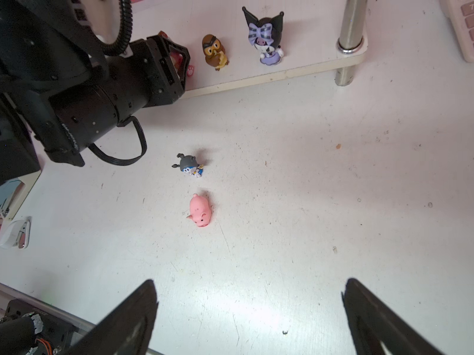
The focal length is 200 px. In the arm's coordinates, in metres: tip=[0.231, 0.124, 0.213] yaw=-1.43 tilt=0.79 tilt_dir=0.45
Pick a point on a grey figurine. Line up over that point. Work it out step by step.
Grey figurine: pixel (188, 165)
Going straight down, the gripper lands at: (291, 256)
Gap right in the image: about -0.157 m
Gap up in the image: about 0.128 m
Image right, in the arm's axes = (cos(yaw), sin(yaw)) = (cos(-1.43), sin(-1.43)) = (0.140, -0.990)
Image up, in the arm's axes = (-sin(yaw), cos(yaw)) = (0.990, 0.140)
Move = gap right * image right + gap up * image up = -0.157 * (0.140, -0.990) + 0.128 * (0.990, 0.140) = (0.105, 0.173) m
Goal = tip + move = (0.231, 0.124) + (0.105, 0.173) = (0.336, 0.297) m
Length of the move = sqrt(0.105^2 + 0.173^2) = 0.202 m
Already lined up (within 0.02 m)? 0.202 >= 0.02, so no
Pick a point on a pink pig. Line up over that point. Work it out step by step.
Pink pig: pixel (200, 210)
Going straight down, the gripper lands at: (291, 256)
Gap right in the image: about -0.138 m
Gap up in the image: about 0.062 m
Image right, in the arm's axes = (cos(yaw), sin(yaw)) = (cos(-1.43), sin(-1.43)) = (0.140, -0.990)
Image up, in the arm's axes = (-sin(yaw), cos(yaw)) = (0.990, 0.140)
Move = gap right * image right + gap up * image up = -0.138 * (0.140, -0.990) + 0.062 * (0.990, 0.140) = (0.042, 0.145) m
Goal = tip + move = (0.231, 0.124) + (0.042, 0.145) = (0.273, 0.269) m
Length of the move = sqrt(0.042^2 + 0.145^2) = 0.151 m
Already lined up (within 0.02 m)? 0.151 >= 0.02, so no
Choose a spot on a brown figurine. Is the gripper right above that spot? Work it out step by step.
Brown figurine: pixel (214, 49)
Going straight down, the gripper lands at: (291, 256)
Gap right in the image: about -0.085 m
Gap up in the image: about 0.262 m
Image right, in the arm's axes = (cos(yaw), sin(yaw)) = (cos(-1.43), sin(-1.43)) = (0.140, -0.990)
Image up, in the arm's axes = (-sin(yaw), cos(yaw)) = (0.990, 0.140)
Move = gap right * image right + gap up * image up = -0.085 * (0.140, -0.990) + 0.262 * (0.990, 0.140) = (0.247, 0.121) m
Goal = tip + move = (0.231, 0.124) + (0.247, 0.121) = (0.478, 0.245) m
Length of the move = sqrt(0.247^2 + 0.121^2) = 0.275 m
Lined up (within 0.02 m)? 0.275 >= 0.02, so no
